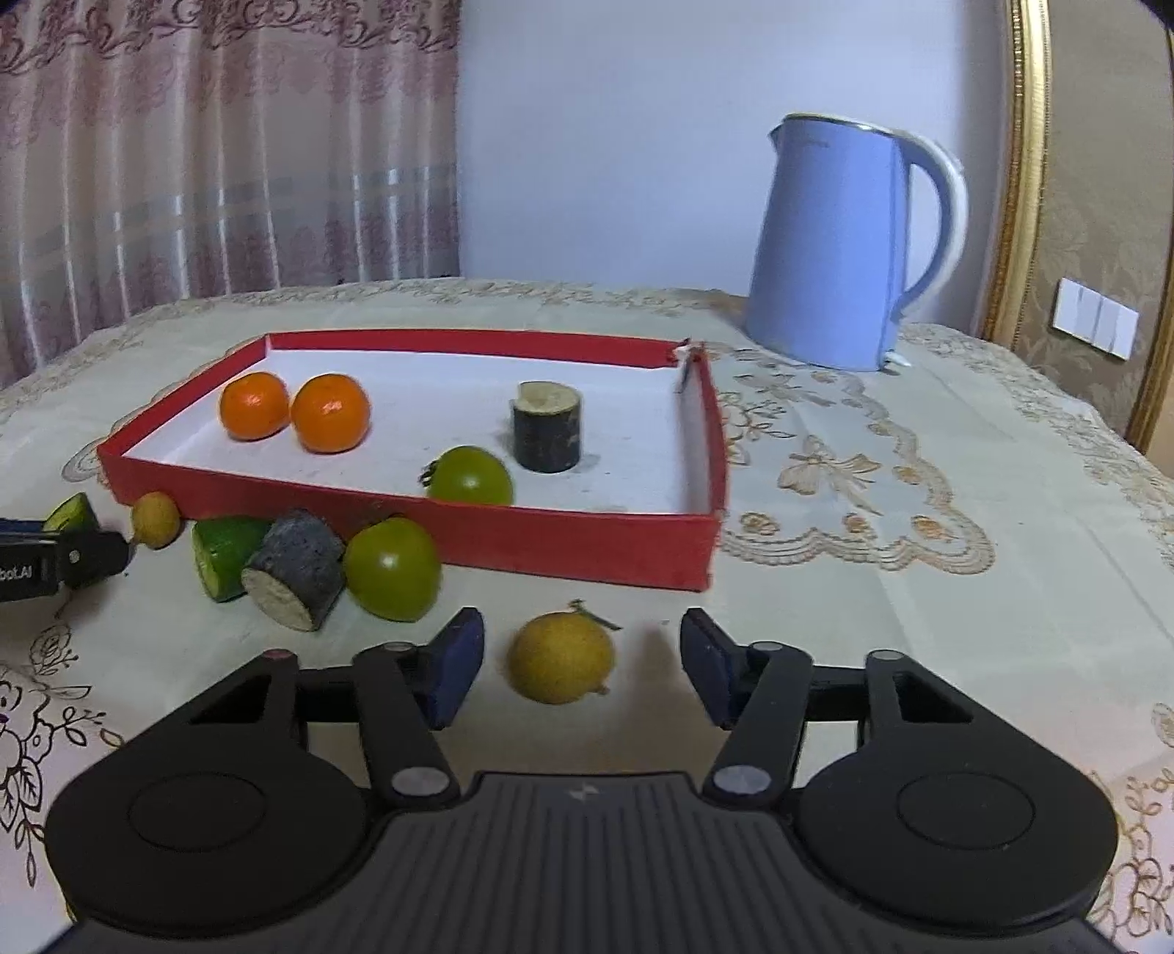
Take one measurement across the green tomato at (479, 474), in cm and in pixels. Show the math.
Physical span ~ 3.6 cm
Opposite edges: (424, 471), (511, 477)
Span in the image = sqrt((511 - 424)**2 + (477 - 471)**2) = 87 px
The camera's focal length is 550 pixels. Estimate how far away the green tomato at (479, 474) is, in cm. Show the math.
Distance = focal length * physical span / span in the image = 550 * 3.6 / 87 = 22.8 cm
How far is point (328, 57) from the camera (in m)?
0.81
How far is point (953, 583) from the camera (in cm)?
20.9
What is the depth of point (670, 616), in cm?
19.5
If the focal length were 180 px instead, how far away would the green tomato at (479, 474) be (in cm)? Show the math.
Distance = focal length * physical span / span in the image = 180 * 3.6 / 87 = 7.4 cm
